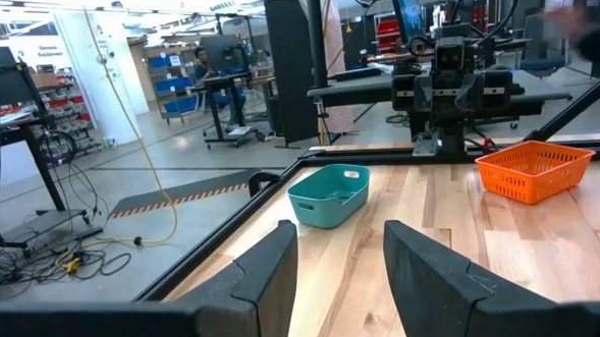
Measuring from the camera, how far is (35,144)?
2.722 m

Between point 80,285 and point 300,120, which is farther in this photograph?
point 300,120

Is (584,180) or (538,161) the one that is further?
(538,161)

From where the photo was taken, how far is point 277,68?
3.596 m

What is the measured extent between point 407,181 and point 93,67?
619.3 cm

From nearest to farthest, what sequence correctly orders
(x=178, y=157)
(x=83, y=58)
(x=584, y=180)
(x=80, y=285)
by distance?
(x=584, y=180) → (x=80, y=285) → (x=178, y=157) → (x=83, y=58)

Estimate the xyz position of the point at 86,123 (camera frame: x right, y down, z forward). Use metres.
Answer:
(-3.633, -0.759, 5.712)

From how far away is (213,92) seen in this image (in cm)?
475.5

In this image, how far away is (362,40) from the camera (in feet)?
16.088

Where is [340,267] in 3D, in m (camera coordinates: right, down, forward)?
(0.056, 0.134, 0.444)

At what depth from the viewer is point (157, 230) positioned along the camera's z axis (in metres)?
2.633

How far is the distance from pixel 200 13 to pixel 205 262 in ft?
19.647

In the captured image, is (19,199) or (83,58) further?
(83,58)

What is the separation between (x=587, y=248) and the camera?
15.34 inches

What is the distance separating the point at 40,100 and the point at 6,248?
119.3cm

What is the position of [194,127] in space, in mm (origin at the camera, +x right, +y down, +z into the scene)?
(-1915, -736, 6065)

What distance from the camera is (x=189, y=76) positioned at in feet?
20.081

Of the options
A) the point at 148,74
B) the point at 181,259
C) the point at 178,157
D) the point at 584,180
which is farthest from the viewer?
the point at 148,74

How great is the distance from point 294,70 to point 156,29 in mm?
3434

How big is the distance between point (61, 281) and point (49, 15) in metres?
4.777

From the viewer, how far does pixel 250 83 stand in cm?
492.1

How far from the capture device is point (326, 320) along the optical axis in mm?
360

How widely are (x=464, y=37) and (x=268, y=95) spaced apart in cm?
434.7
